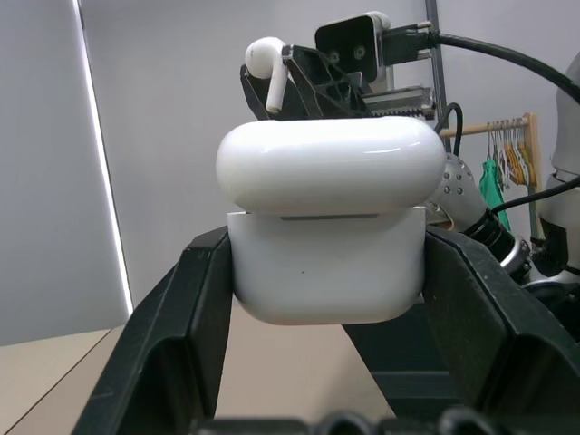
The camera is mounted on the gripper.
In the depth comparison of pixel (x=429, y=159) and pixel (x=48, y=395), the closer one is pixel (x=429, y=159).
Pixel (x=330, y=230) lies at roughly 8.6 cm from the camera.
Looking through the camera, pixel (x=481, y=391) is about 6.5 cm away.
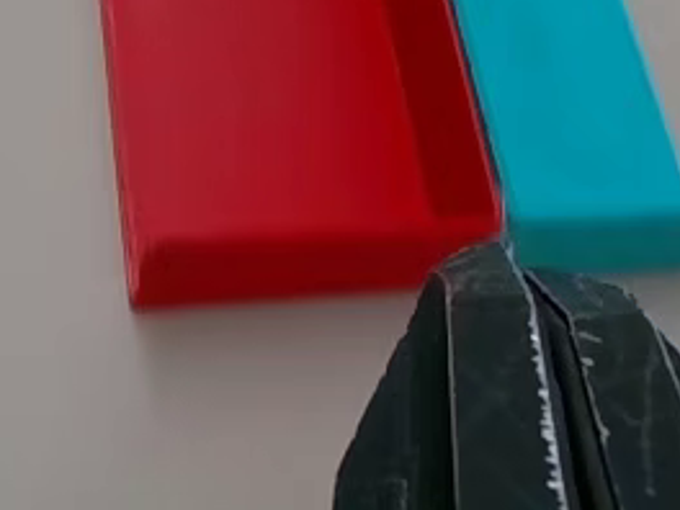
Pixel (x=359, y=135) lies at roughly 24.8 cm from the camera.
Looking through the camera, pixel (x=287, y=94) is about 24.8 cm away.
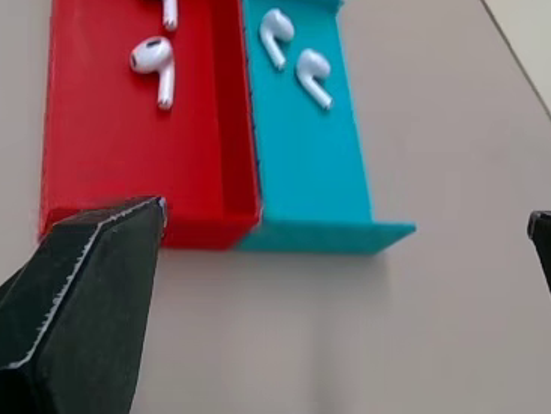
Pixel (x=128, y=301) lies at roughly 8.5 cm from the camera.
Looking through the camera, pixel (x=125, y=125) is about 24.8 cm away.
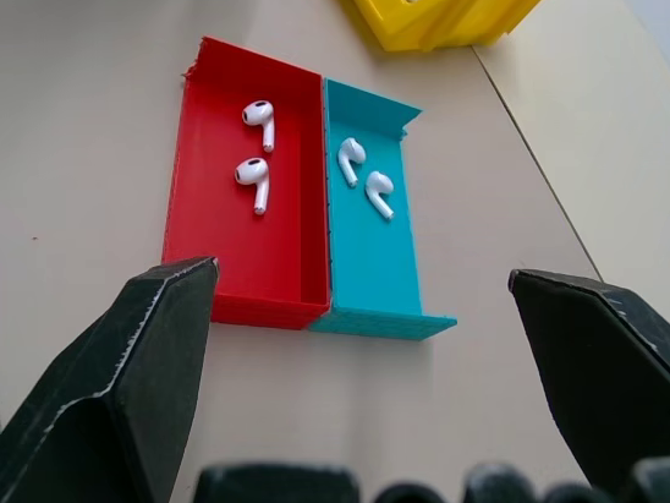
Pixel (x=175, y=83) lies at roughly 28.0 cm from the camera.
Looking through the camera, pixel (x=445, y=236) is about 31.7 cm away.
